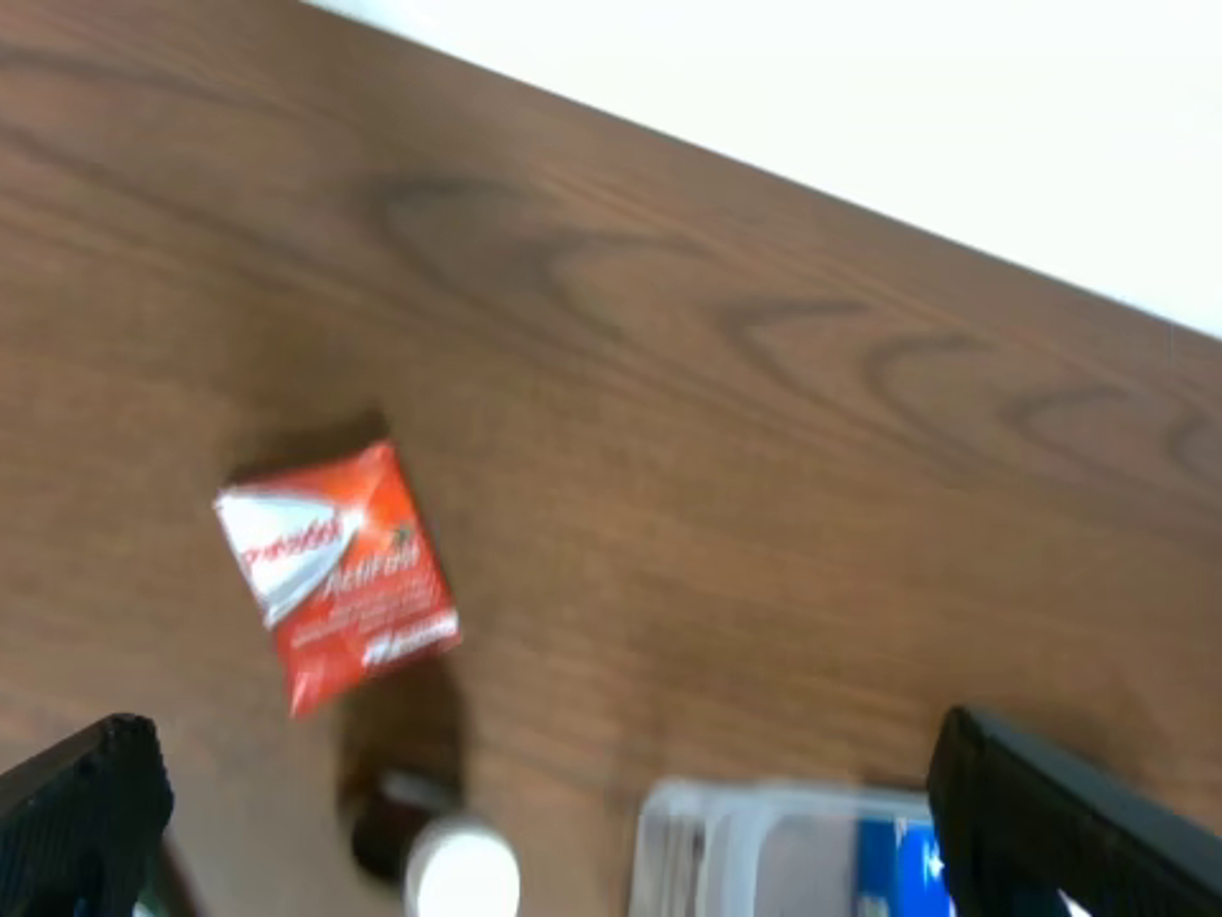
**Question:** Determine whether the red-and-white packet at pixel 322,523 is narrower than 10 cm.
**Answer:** yes

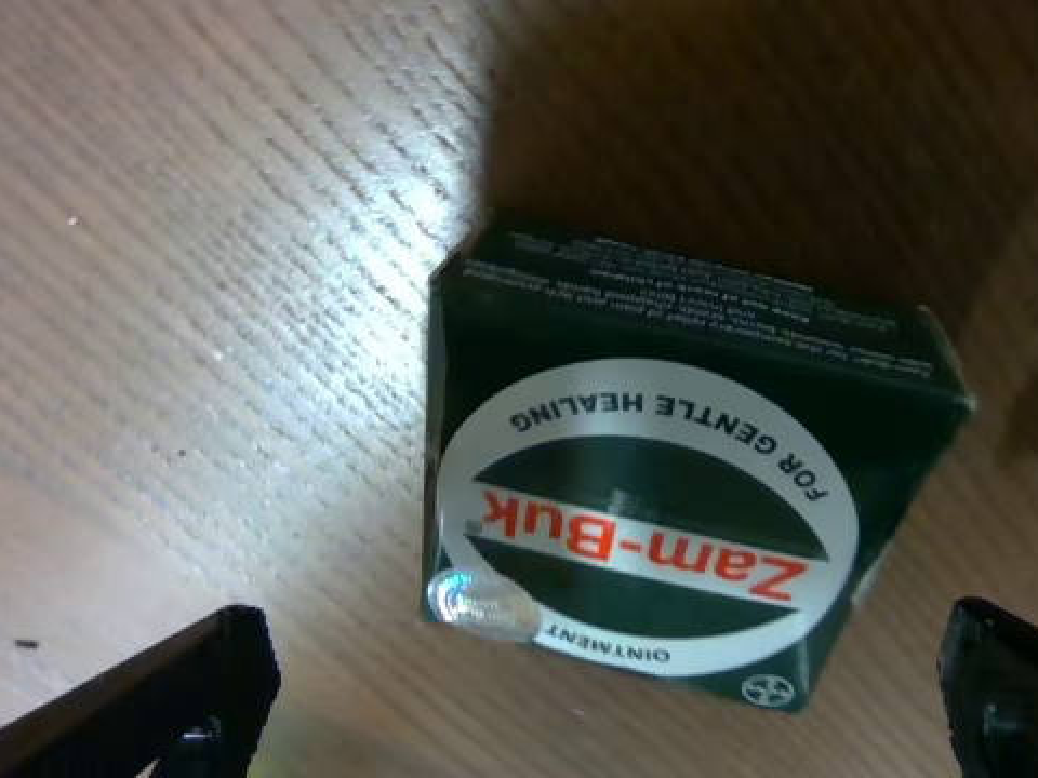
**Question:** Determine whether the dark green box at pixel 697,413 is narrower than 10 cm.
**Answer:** yes

